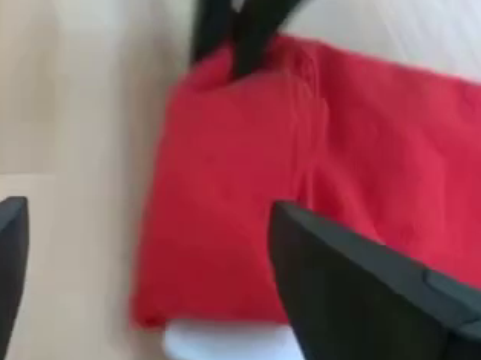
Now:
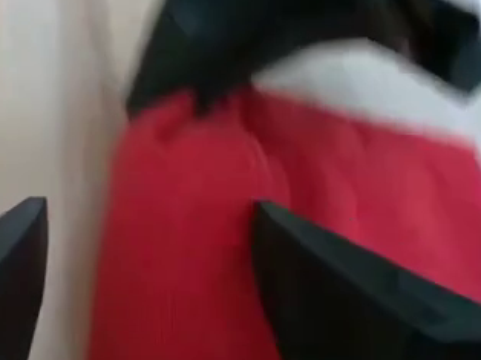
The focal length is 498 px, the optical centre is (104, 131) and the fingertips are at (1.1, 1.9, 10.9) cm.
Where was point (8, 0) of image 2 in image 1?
out of view
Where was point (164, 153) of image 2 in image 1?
[209, 104]
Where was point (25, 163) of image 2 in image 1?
[91, 105]
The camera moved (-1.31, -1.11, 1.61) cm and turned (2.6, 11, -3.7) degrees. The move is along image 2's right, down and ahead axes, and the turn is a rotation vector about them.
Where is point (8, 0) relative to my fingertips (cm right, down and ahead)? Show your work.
Match in image 1: out of view, so can't triangulate
Estimated depth ≈ 19.0 cm
Right of the camera = (x - centre x) · depth / focal length = (8 - 104) · 19.0 / 498 = -3.7 cm
Down from the camera = (y - centre y) · depth / focal length = (0 - 131) · 19.0 / 498 = -5.0 cm
Offset = (right, down, depth) - fingertips = (-3.7, -5.0, 19.0) - (1.1, 1.9, 10.9) = (-4.8, -6.9, 8.1) cm
If I closed now, would that point be between the fingertips? no
